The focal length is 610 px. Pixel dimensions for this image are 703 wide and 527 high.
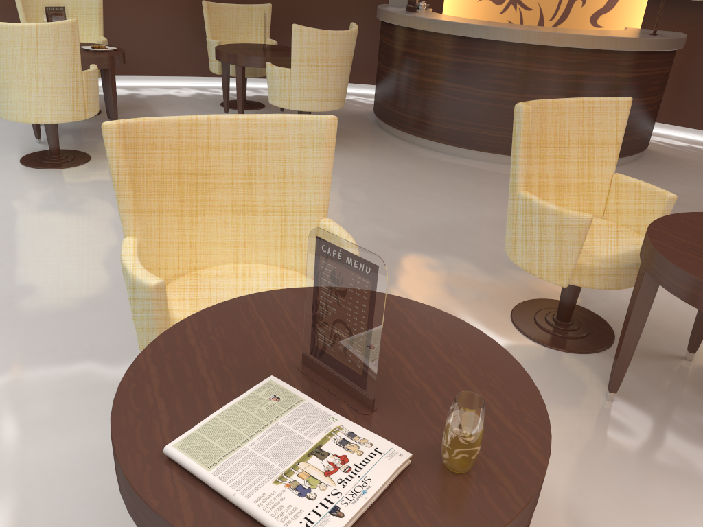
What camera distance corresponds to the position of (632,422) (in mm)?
2292

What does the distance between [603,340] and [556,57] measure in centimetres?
288

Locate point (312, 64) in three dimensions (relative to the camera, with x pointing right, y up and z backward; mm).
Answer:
(-305, 1568, -4787)

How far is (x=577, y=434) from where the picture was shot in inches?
86.9

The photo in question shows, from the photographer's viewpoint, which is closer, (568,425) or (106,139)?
(106,139)

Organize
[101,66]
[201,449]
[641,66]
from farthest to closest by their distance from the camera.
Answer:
[641,66] > [101,66] > [201,449]

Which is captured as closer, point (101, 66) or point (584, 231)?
point (584, 231)

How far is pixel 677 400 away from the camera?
2433 mm

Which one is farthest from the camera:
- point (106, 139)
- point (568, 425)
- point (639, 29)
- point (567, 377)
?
point (639, 29)

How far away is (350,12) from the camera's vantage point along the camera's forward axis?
7307 millimetres

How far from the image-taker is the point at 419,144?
18.4ft

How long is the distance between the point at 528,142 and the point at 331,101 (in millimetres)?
2852

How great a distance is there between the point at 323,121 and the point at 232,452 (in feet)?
4.07

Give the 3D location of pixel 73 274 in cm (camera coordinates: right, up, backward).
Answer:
(-137, -6, -299)

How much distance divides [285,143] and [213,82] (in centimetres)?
593

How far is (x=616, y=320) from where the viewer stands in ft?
9.77

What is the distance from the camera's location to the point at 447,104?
524 cm

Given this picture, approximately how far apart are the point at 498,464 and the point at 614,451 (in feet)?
4.15

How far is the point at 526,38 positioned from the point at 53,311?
3901 mm

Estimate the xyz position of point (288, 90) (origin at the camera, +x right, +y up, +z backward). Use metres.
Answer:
(-0.51, 1.40, -4.92)

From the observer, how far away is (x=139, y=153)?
1854 millimetres

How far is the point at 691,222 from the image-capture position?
7.60 feet

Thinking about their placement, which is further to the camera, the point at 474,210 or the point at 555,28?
the point at 555,28
